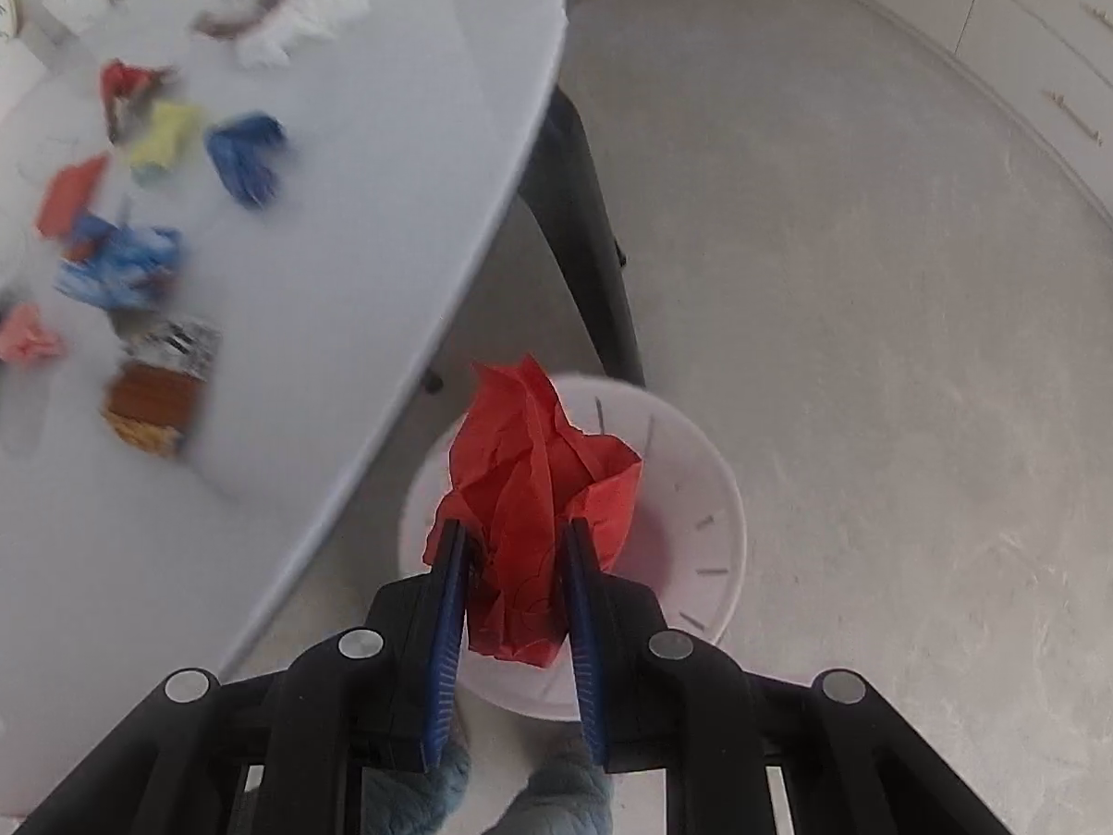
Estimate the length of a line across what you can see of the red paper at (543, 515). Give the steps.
Real size: about 3.8 cm
Endpoints: (451, 490), (625, 538)
Size in pixels = sqrt((625 - 451)^2 + (538 - 490)^2) = 180 px
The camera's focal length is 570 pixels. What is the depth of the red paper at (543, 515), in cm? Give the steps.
Distance = focal length * real size / size in pixels = 570 * 3.8 / 180 = 12.0 cm
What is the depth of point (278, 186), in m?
0.255
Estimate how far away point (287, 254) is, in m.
0.237
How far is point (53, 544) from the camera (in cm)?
22.1
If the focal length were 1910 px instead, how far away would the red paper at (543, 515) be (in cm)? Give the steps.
Distance = focal length * real size / size in pixels = 1910 * 3.8 / 180 = 40.3 cm
